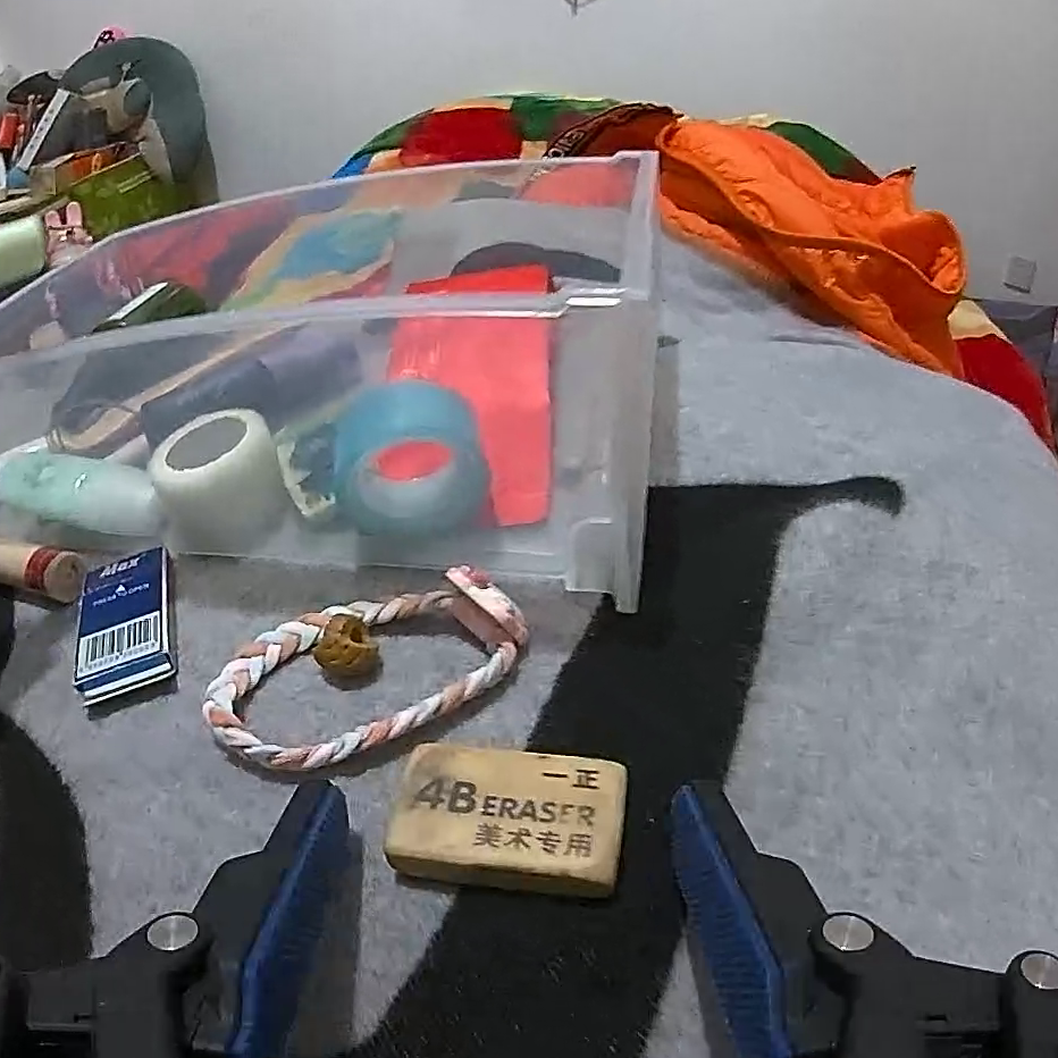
1. Give me the longest visible dimension of the tan rectangular eraser seen at (506, 817).
41 mm
2. Tell me the distance between the camera and the tan rectangular eraser seen at (506, 817).
118 mm
